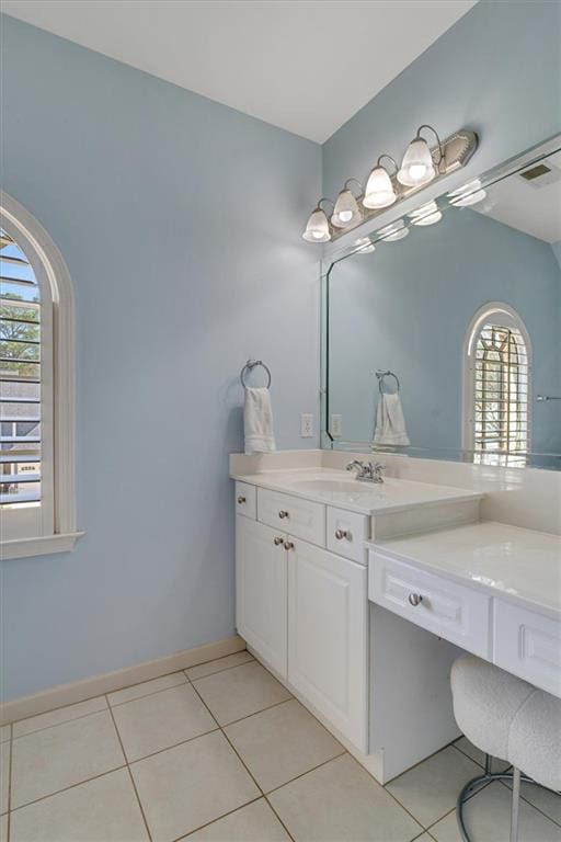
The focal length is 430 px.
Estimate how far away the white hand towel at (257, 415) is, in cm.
203.7
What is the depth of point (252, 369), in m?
2.14
